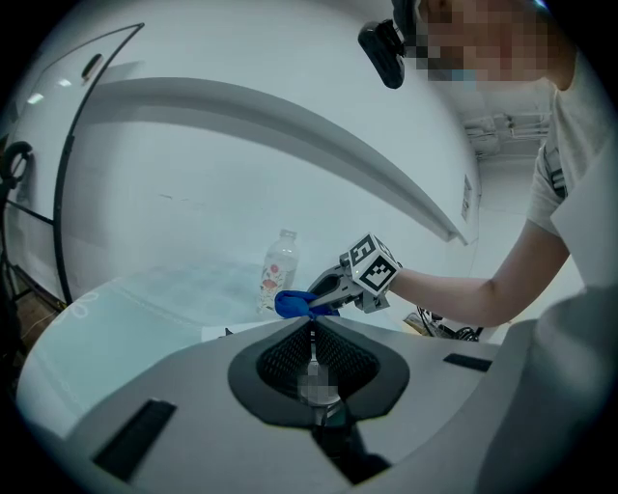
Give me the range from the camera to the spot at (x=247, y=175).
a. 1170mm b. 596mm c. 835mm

b

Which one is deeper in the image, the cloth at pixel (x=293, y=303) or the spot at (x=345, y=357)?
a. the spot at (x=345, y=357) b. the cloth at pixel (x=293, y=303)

b

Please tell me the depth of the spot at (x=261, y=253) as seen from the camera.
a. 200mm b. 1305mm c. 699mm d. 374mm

c

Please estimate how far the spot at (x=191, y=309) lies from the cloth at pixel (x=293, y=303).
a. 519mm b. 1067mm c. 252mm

c

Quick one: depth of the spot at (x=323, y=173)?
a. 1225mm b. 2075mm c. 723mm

c

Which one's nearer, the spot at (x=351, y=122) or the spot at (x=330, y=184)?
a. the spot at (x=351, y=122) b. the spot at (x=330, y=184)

a

